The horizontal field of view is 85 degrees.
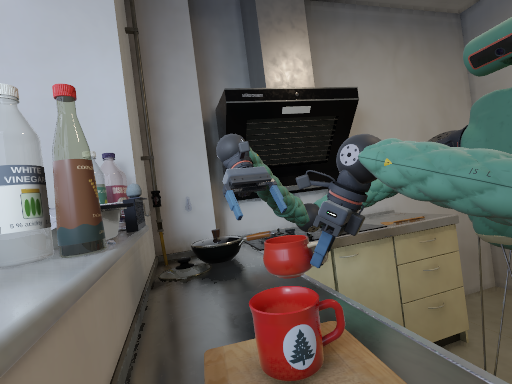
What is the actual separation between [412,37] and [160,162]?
2303mm

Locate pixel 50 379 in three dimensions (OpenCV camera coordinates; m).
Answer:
(-0.181, 0.165, 0.244)

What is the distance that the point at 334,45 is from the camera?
2.095m

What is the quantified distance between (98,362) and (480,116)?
3.601 feet

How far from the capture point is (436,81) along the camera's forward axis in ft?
7.768

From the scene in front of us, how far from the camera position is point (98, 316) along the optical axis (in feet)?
1.299

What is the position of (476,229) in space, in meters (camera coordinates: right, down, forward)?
(0.668, 0.114, 0.840)

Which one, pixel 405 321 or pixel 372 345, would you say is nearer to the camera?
pixel 372 345

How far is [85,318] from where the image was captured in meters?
0.345

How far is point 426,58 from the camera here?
234.7 centimetres

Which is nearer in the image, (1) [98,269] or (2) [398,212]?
(1) [98,269]

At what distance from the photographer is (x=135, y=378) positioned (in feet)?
1.513

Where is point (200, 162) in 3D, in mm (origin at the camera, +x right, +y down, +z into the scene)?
(-298, -158, 1488)

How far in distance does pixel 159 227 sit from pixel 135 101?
63.1 cm

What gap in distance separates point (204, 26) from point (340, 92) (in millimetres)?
987

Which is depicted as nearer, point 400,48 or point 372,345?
point 372,345

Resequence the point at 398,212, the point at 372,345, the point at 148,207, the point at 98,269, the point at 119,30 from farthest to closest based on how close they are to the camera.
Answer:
the point at 398,212, the point at 148,207, the point at 119,30, the point at 372,345, the point at 98,269

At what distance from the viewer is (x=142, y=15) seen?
143.6 cm

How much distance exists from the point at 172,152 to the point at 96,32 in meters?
0.601

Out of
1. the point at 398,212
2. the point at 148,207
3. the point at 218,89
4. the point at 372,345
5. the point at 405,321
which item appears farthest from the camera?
the point at 398,212

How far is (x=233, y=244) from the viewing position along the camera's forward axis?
3.891ft

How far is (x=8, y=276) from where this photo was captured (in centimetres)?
35.1

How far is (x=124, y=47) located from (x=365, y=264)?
1565 mm
